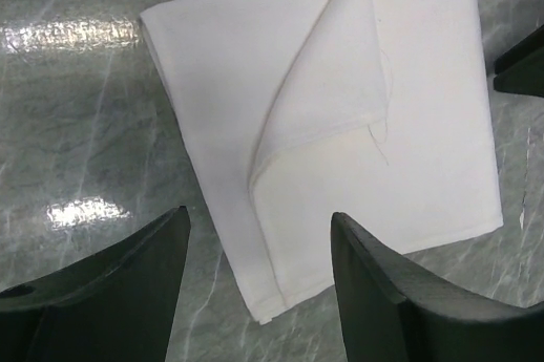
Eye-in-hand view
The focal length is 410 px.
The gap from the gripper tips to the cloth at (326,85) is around 7.2 inches.
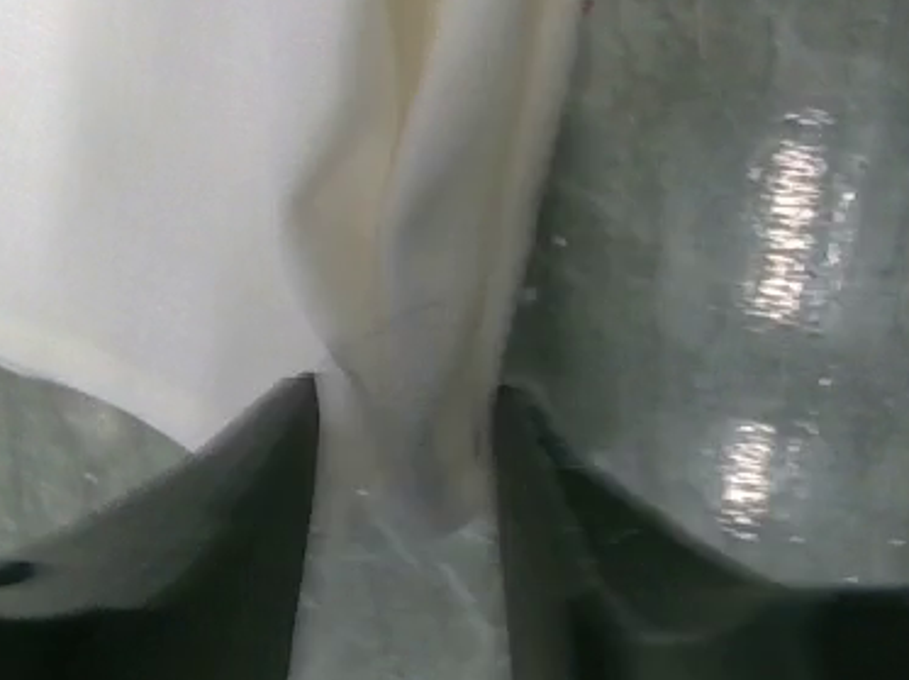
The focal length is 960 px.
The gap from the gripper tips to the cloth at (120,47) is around 3.3 inches.
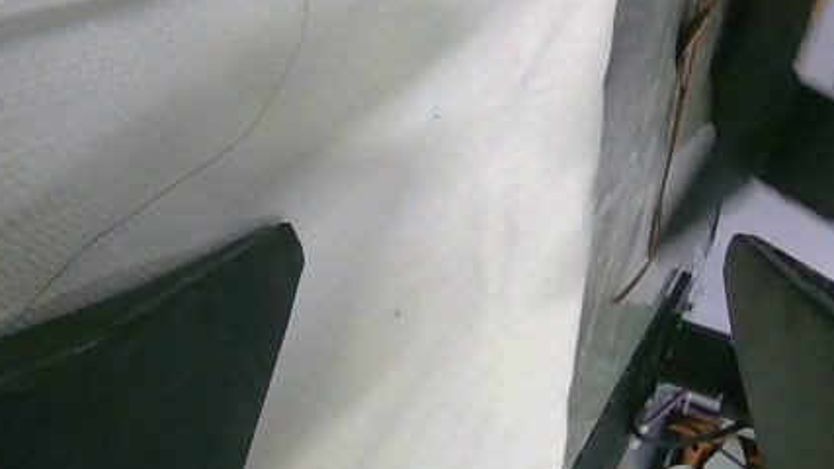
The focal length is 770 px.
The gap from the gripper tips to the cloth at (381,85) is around 1.9 inches.
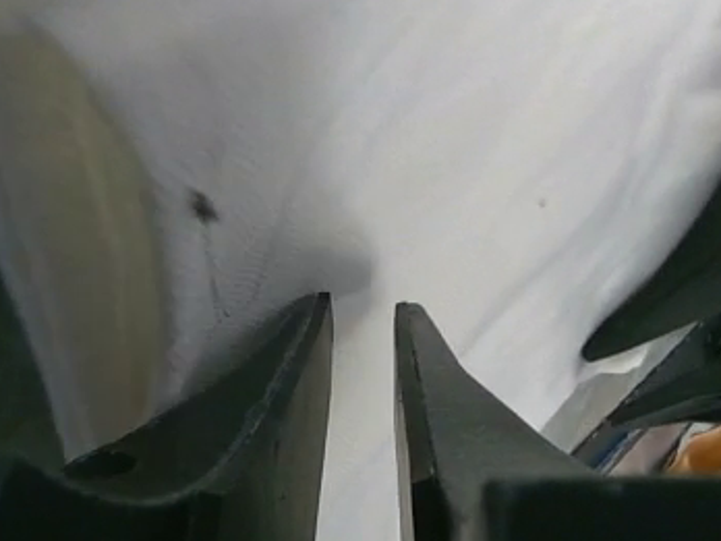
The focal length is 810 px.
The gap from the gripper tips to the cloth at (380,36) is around 2.1 inches.
